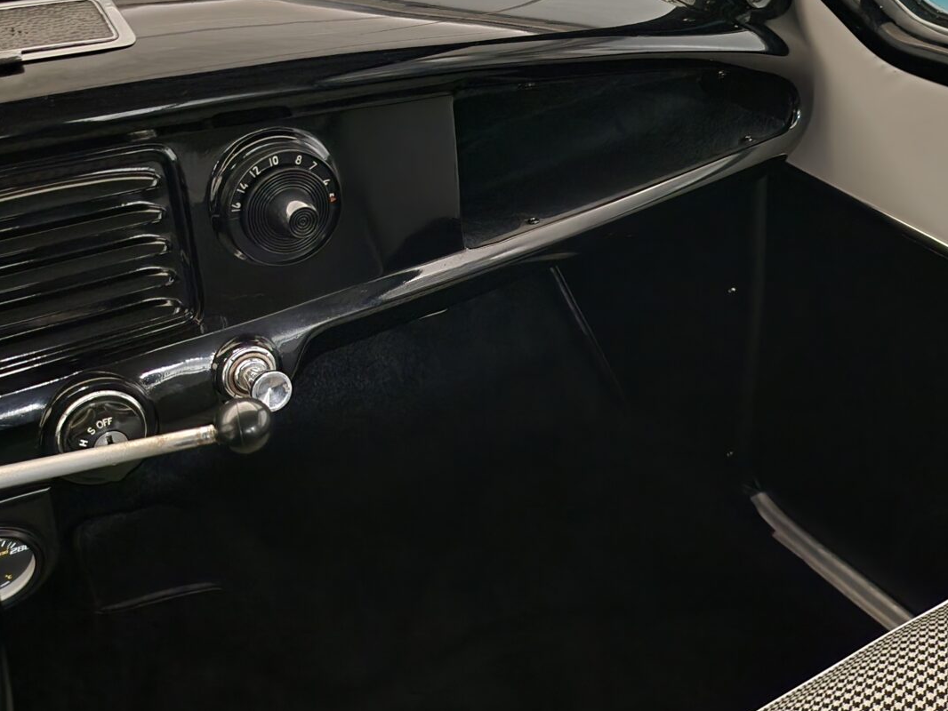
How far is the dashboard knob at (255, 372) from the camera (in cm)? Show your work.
Edges: (218, 379), (291, 379)
Physical size ≈ 4.3 cm
Size in the image = 291 - 218 = 73 px
Focal length ≈ 990 px
Depth = focal length · physical size / size in the image = 990 · 4.3 / 73 = 58.3 cm
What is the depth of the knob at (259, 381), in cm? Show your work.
Edges: (218, 377), (290, 378)
Physical size ≈ 4.3 cm
Size in the image = √((290 - 218)² + (378 - 377)²) = 72 px
Depth = focal length · physical size / size in the image = 990 · 4.3 / 72 = 59.1 cm
